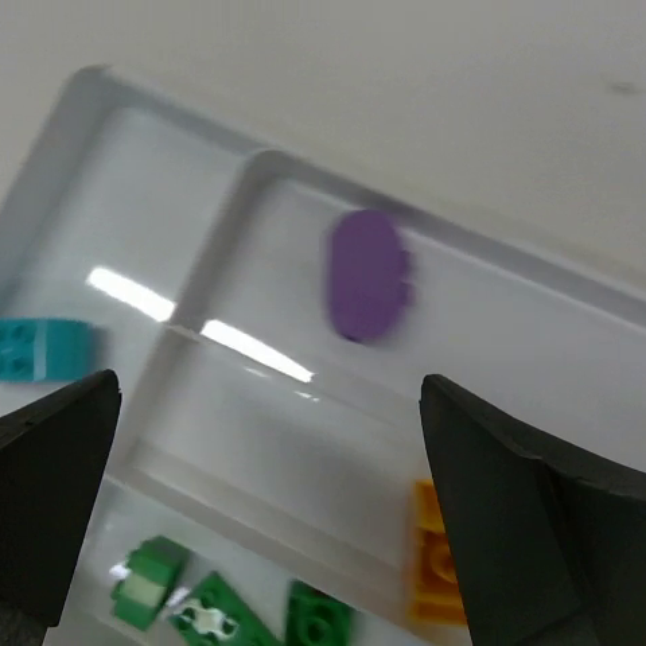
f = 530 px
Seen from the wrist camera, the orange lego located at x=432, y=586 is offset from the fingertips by 6.8 centimeters to the right.
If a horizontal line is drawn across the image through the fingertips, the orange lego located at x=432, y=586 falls below it.
